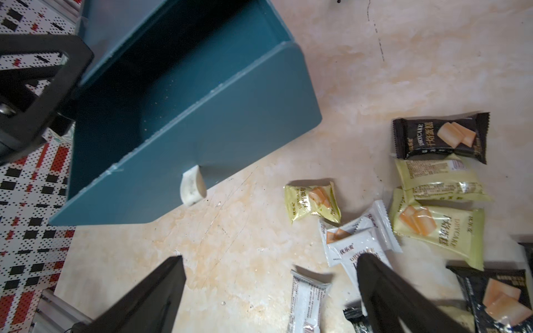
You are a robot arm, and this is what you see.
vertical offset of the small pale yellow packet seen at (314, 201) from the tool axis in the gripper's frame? The gripper should go 6.2 cm down.
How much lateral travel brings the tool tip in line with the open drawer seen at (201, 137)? Something like 4.0 cm to the left.
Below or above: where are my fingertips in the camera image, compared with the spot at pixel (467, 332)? In the camera image, the fingertips are above the spot at pixel (467, 332).
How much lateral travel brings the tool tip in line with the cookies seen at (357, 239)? 9.8 cm to the right, roughly.
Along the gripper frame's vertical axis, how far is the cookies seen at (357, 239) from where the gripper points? The gripper should go 7.4 cm down.
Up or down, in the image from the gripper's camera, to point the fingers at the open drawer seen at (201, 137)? I'd say up.
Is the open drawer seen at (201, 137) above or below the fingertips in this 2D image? In the 2D image, the open drawer seen at (201, 137) is above the fingertips.
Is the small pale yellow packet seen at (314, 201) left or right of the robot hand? Pretty sure it's right.
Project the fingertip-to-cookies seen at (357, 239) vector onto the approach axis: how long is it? Around 8.8 cm to go.
